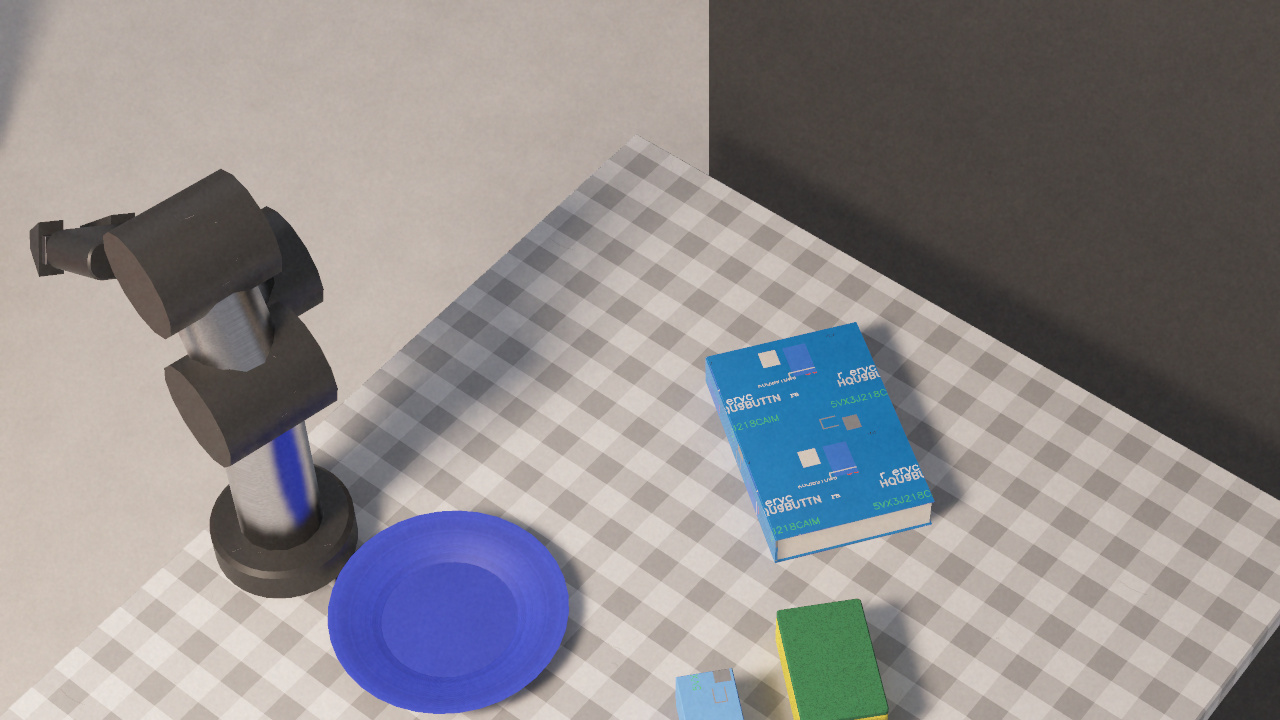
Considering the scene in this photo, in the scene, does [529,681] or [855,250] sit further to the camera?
[855,250]

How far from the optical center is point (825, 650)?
73.52 inches

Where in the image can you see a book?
(817, 442)

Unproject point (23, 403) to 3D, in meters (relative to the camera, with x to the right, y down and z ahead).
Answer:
(-0.710, 0.050, 2.922)

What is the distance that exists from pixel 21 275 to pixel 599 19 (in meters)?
0.811

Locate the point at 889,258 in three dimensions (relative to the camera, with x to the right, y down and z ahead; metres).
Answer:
(0.230, -0.093, 2.336)

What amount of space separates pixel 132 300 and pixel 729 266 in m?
0.568

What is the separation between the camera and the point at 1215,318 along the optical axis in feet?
6.860

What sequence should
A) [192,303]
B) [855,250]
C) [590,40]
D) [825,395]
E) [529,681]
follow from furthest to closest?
1. [590,40]
2. [855,250]
3. [825,395]
4. [529,681]
5. [192,303]

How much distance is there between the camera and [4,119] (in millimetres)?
3208

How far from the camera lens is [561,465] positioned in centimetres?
202.6

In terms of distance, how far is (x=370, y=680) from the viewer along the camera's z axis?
1886mm

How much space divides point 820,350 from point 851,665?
11.92 inches

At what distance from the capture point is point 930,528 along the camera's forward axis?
1.980 metres

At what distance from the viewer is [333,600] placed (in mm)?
1929

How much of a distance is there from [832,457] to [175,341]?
1.213 m

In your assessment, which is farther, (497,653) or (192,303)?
(497,653)

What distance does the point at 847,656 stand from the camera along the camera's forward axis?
1.864 m
